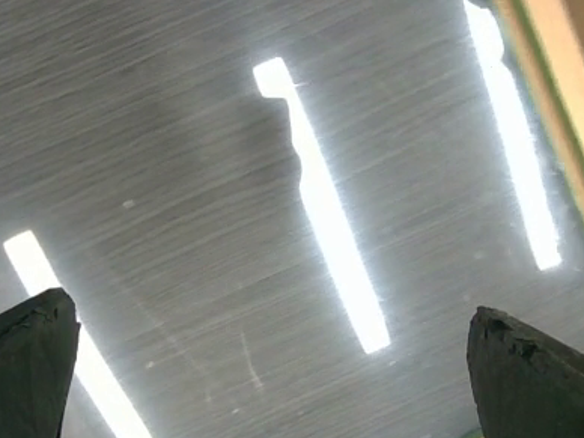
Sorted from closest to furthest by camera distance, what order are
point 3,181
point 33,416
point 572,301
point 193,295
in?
point 33,416
point 3,181
point 193,295
point 572,301

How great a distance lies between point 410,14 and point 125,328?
0.18m

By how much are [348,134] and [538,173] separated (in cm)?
9.1

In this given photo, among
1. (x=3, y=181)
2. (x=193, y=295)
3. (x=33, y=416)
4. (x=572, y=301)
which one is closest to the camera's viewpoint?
(x=33, y=416)

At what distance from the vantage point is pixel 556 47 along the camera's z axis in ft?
0.88

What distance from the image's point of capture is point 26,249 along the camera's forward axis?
270mm

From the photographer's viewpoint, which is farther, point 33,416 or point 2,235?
point 2,235

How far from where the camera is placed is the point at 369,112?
0.920ft

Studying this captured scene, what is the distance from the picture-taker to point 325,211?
287mm

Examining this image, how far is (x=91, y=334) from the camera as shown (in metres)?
0.28

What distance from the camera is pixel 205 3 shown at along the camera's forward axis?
261mm

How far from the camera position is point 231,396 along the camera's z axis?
29.8 cm

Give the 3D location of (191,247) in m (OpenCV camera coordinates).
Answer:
(-0.043, 0.012, 0.281)

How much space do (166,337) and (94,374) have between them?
0.04m

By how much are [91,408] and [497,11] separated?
0.25m

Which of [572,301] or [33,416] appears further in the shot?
[572,301]

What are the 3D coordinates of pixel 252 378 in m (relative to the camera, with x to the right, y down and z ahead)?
(-0.018, 0.074, 0.298)

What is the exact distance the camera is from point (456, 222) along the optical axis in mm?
297

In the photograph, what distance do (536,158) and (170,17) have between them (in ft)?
0.56

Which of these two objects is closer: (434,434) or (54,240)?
(54,240)

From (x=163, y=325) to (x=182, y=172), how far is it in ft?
0.23

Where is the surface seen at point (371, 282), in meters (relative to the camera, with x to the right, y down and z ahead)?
(0.036, 0.029, 0.297)

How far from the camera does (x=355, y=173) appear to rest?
0.28 meters
